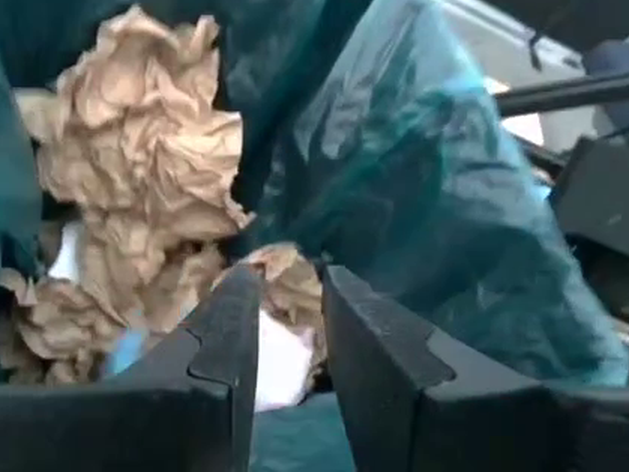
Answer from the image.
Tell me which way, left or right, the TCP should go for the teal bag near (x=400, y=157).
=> right
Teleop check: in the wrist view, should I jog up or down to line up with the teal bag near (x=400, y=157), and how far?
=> up by 1.0 centimetres
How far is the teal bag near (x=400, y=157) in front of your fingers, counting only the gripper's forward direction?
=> 8.4 centimetres
